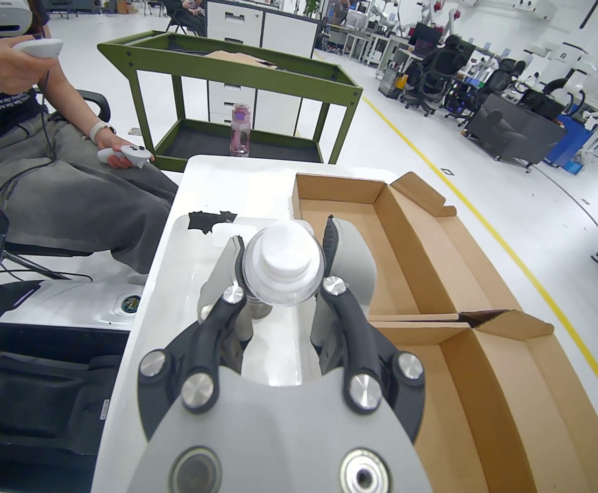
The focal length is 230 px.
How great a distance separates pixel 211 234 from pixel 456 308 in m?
0.383

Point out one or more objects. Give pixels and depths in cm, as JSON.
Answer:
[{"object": "green cart", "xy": [224, 69], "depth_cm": 58.7}, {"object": "tray", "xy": [187, 271], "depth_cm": 36.8}]

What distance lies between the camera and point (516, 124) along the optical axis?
257.4cm

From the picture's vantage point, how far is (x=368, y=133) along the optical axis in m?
2.524

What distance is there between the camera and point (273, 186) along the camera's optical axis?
0.553 meters

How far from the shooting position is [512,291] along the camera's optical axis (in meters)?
1.275

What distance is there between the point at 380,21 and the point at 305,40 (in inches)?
198.08

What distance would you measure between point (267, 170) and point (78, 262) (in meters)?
0.919

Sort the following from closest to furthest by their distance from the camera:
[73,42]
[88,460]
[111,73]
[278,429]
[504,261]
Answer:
[278,429] < [88,460] < [504,261] < [111,73] < [73,42]

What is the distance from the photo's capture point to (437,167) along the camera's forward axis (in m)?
2.258

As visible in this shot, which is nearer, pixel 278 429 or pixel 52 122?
pixel 278 429

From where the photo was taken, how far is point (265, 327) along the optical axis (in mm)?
331

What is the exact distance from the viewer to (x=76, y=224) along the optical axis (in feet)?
1.586

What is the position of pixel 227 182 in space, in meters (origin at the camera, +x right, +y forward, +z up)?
(-0.157, 0.539, 0.132)

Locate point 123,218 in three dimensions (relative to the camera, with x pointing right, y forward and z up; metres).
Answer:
(-0.410, 0.530, 0.046)

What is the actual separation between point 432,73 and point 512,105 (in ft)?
4.736

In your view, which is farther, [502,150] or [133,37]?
[502,150]

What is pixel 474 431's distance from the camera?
0.263 metres
